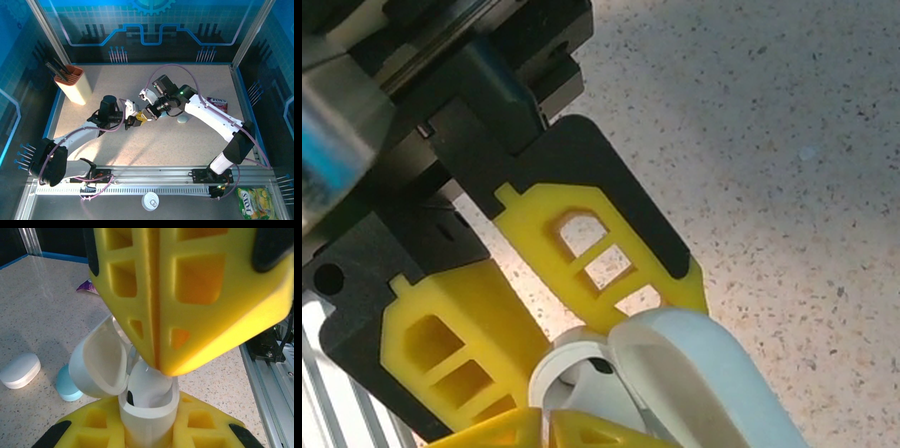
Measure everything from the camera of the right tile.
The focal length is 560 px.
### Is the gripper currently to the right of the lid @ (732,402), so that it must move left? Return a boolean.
False

